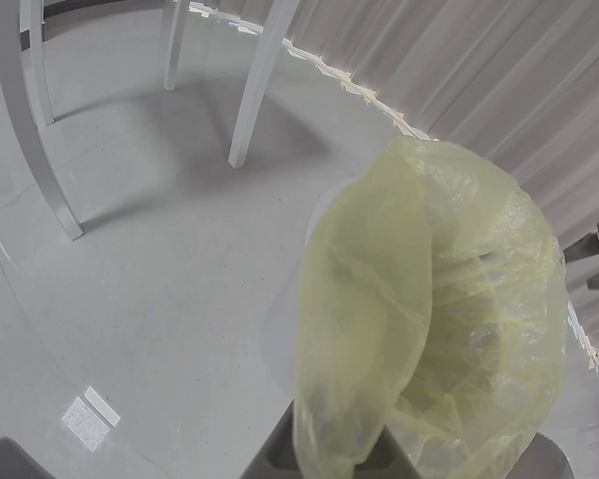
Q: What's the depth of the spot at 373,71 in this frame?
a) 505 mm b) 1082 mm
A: b
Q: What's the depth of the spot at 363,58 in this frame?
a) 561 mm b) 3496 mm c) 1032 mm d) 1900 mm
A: c
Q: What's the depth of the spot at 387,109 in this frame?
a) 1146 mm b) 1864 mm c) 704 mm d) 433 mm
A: a
